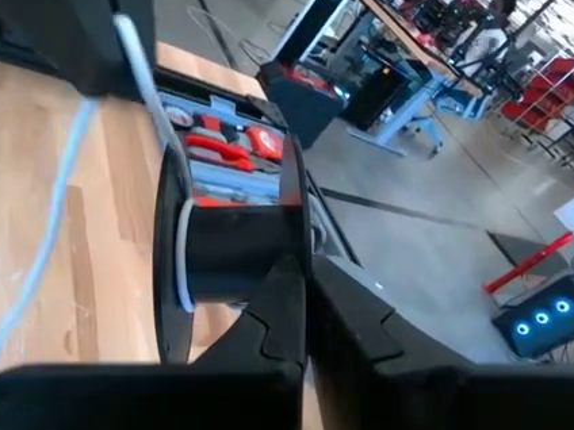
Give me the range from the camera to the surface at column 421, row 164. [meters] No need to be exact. In camera coordinates, the surface at column 421, row 164 has a depth of 3.7 metres.
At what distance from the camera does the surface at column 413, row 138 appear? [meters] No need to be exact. Seen from the camera, the surface at column 413, row 138 lies at a depth of 4.1 metres.
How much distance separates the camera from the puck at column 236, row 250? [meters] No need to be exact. From the lens, the puck at column 236, row 250 is about 0.1 metres away.
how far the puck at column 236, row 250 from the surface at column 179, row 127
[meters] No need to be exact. A straight line from the puck at column 236, row 250 to the surface at column 179, row 127 would be 0.4 metres long.
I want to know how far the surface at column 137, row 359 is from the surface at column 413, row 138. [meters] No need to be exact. Measured point to point, the surface at column 137, row 359 and the surface at column 413, row 138 are 4.0 metres apart.
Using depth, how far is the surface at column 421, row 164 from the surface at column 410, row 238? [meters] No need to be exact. The actual distance between the surface at column 421, row 164 and the surface at column 410, row 238 is close to 1.2 metres.
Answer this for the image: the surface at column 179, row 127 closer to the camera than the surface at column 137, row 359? No
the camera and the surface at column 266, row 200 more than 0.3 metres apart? Yes
